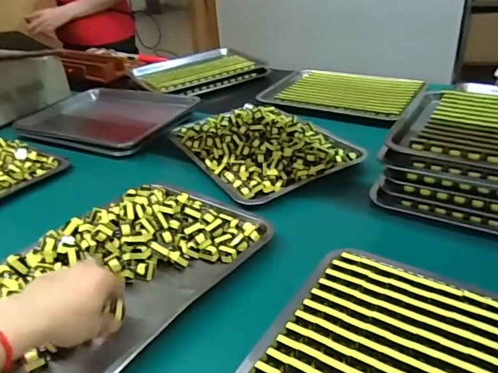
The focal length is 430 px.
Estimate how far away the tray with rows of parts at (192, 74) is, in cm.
134.7
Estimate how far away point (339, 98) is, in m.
1.142
